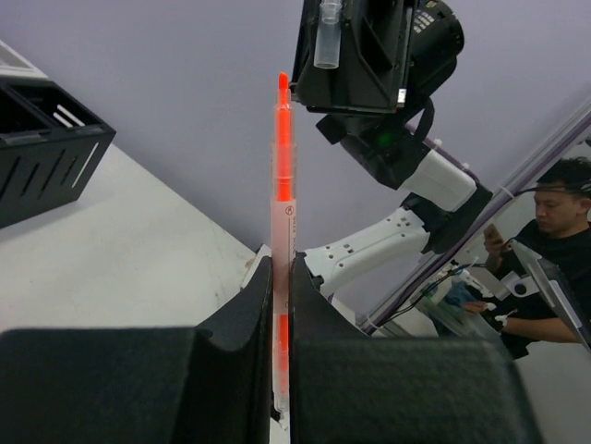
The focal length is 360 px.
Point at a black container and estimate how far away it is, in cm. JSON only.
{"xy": [54, 142], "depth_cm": 38.9}
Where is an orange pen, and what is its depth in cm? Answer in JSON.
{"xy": [283, 148], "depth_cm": 13.2}
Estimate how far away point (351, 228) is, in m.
0.780
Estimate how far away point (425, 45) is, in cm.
28.9
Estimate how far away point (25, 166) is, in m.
0.374
